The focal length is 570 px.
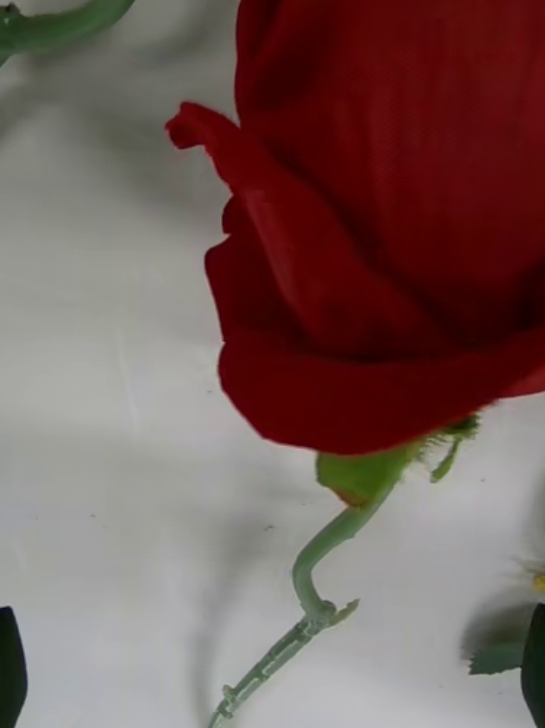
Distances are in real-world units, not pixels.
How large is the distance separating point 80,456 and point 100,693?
0.417 feet

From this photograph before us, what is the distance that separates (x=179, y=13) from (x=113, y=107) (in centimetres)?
2.1

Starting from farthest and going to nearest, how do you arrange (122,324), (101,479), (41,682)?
(41,682) → (101,479) → (122,324)

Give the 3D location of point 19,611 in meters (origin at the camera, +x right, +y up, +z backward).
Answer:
(-0.089, -0.087, -0.201)

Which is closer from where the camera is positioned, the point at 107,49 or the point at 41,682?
the point at 107,49

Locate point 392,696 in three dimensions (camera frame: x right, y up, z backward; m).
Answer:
(0.041, -0.115, -0.200)

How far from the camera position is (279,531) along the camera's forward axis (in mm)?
161

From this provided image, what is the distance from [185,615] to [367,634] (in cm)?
5.9

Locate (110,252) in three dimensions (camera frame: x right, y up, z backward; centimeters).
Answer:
(-3.5, 2.4, -12.0)

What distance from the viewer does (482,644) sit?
178 millimetres

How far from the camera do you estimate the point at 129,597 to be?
0.187 m

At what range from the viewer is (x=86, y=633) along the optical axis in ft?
0.663

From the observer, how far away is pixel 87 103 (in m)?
0.104

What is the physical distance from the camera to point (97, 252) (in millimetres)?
120

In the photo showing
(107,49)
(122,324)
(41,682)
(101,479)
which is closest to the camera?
(107,49)

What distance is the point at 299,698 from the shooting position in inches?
8.20

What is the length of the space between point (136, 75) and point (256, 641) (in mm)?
172

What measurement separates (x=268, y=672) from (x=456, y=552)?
0.088m

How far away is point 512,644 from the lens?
175 millimetres

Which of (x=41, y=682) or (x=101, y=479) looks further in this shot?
(x=41, y=682)

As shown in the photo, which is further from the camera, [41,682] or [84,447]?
[41,682]

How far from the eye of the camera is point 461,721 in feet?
0.666

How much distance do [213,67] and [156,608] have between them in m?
0.163
